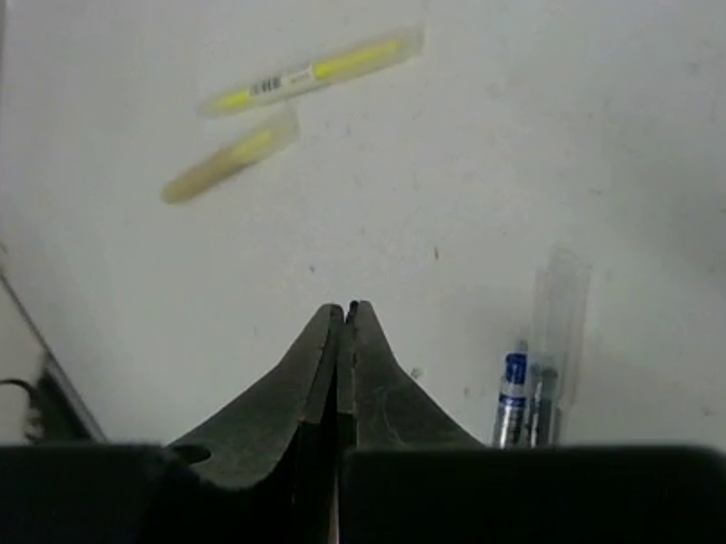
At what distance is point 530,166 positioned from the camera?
21.8 centimetres

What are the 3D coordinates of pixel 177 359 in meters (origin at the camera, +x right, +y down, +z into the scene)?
(-0.109, 0.051, 0.424)

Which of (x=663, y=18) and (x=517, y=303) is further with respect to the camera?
(x=517, y=303)

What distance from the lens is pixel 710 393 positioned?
183 millimetres

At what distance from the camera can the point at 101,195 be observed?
49.4 cm

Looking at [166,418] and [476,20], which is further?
[166,418]

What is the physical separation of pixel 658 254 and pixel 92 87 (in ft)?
1.387

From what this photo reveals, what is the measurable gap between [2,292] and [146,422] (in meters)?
0.306

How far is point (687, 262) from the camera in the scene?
0.184 meters

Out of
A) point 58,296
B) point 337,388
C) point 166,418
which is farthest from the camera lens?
point 58,296

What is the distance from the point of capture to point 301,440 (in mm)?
80

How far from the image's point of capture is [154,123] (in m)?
0.420

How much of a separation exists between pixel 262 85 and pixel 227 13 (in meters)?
0.049

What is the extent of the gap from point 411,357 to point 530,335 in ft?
0.186

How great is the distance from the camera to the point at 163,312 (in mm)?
434

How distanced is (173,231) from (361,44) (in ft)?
0.623

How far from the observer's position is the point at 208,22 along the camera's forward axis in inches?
14.19

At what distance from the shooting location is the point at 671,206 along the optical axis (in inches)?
7.31

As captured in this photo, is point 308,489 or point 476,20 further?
point 476,20

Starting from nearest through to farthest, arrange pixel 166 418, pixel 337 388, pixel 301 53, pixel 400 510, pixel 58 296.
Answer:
pixel 400 510
pixel 337 388
pixel 301 53
pixel 166 418
pixel 58 296

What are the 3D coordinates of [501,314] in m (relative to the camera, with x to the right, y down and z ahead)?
(0.045, 0.014, 0.233)

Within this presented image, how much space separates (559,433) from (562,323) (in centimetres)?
3.4

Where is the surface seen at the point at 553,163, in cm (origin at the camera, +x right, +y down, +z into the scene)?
(5.7, -3.3, 21.2)
